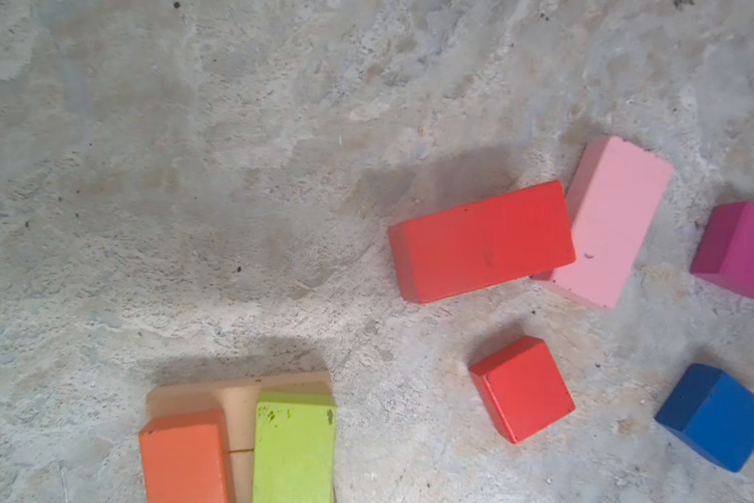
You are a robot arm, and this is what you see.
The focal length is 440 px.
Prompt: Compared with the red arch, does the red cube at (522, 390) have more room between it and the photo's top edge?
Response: Yes.

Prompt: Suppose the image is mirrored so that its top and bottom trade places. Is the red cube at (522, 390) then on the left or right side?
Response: Right.

